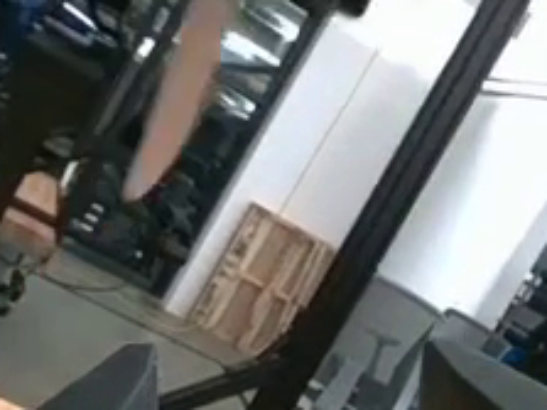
Which one is more in the foreground, the surface at (38,354) or the surface at (293,106)?
The surface at (38,354).
what is distance between the surface at (413,25) and the surface at (273,136)
Around 3.6 ft.
Does the surface at (413,25) sit beyond the 34 ft mark from the camera? Yes or no?
No.
